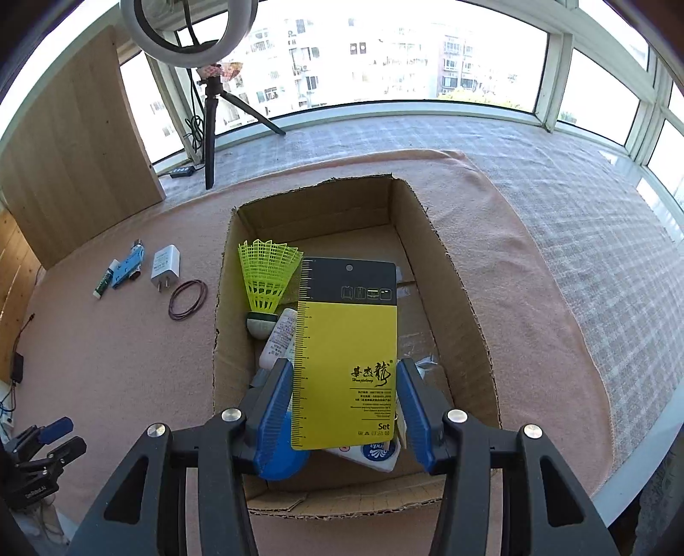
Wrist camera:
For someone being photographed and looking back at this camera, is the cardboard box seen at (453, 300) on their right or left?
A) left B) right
A) left
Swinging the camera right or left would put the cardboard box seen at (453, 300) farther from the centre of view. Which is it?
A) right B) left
B) left
